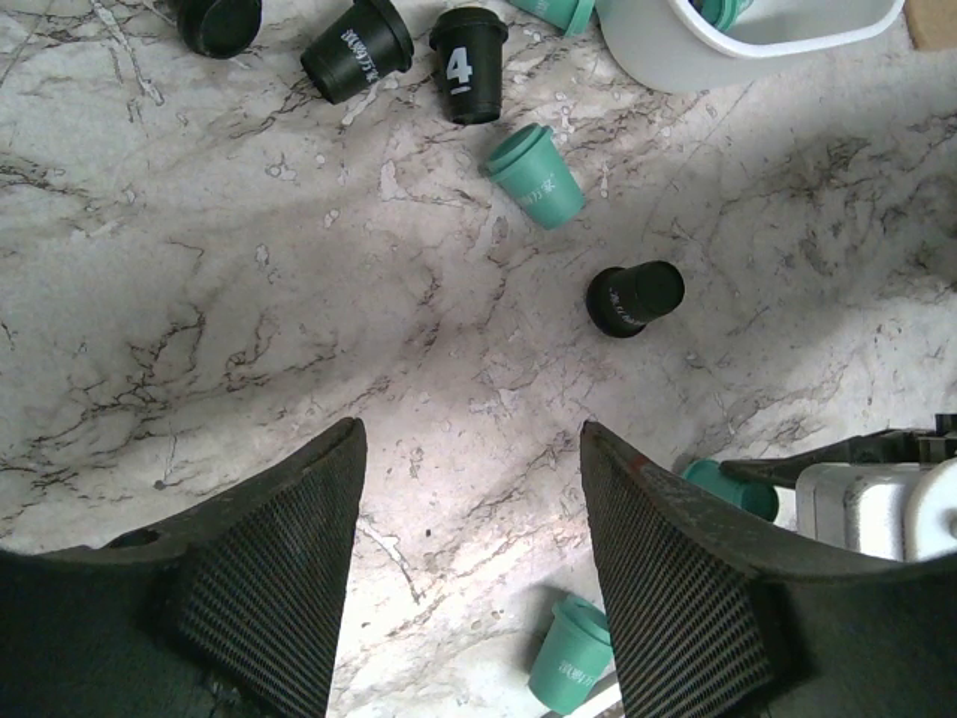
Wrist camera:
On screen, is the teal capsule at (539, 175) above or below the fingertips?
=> above
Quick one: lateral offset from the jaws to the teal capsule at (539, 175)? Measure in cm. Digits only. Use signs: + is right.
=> 3.4
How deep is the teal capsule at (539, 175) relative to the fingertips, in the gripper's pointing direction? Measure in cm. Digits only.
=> 15.1
